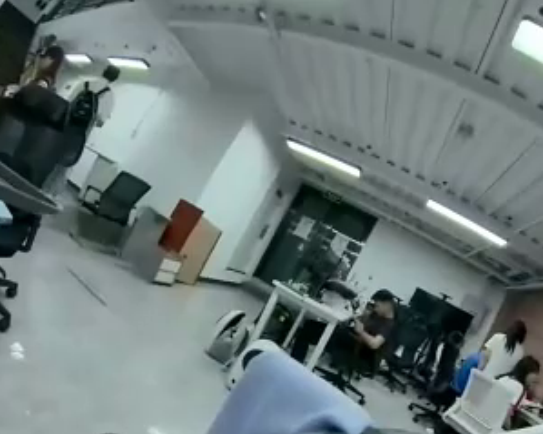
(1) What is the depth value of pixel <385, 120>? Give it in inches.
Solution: 121.3 in
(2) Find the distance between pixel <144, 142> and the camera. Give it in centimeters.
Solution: 456.8 cm
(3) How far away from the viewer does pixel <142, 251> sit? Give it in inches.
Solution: 134.1 in
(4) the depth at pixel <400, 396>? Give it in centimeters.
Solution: 281.3 cm
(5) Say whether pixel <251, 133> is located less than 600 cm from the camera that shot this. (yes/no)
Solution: Yes
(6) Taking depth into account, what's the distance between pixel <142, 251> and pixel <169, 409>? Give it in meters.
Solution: 2.500 m
